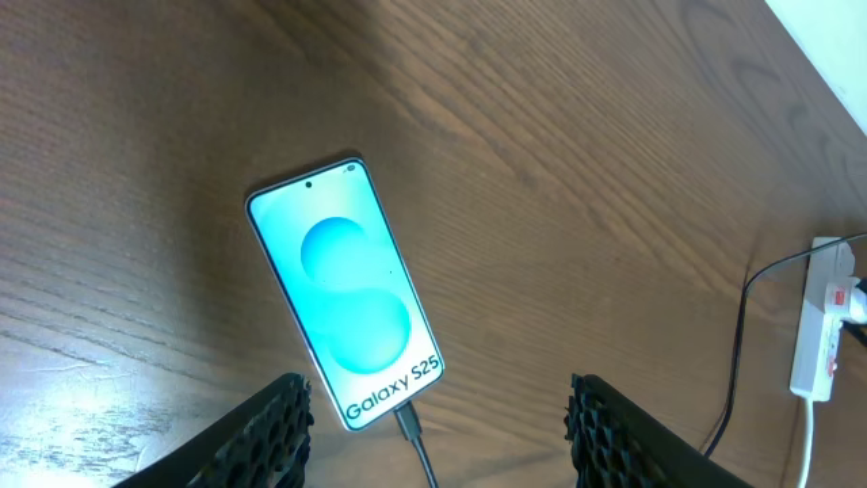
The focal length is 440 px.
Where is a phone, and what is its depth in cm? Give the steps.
Position in the image: (317, 217)
Endpoints: (301, 176), (393, 407)
Apparent span = √((393 − 301)² + (407 − 176)²) = 249 px
Real span ≈ 14.3 cm
Depth = focal length × real span / apparent span = 440 × 14.3 / 249 = 25.3 cm
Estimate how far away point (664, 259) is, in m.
0.41
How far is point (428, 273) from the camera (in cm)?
28.4
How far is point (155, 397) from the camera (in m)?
0.21
